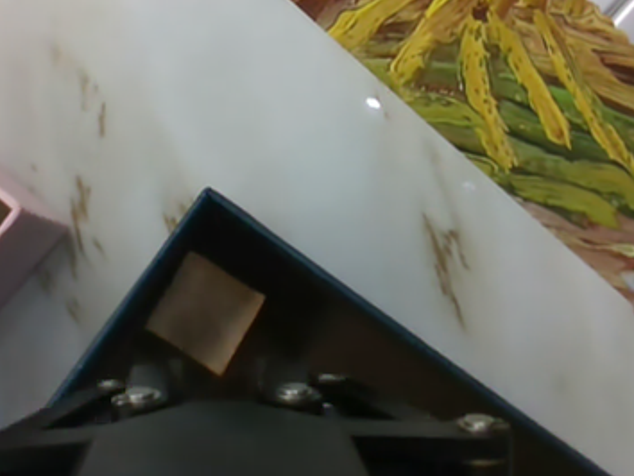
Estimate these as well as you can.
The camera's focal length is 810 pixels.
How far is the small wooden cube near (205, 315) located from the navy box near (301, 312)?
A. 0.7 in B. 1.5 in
B.
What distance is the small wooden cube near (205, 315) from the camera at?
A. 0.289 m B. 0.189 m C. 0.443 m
A.
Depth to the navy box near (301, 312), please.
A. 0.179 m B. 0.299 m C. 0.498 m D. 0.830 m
B.
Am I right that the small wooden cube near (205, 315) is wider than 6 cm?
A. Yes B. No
B.
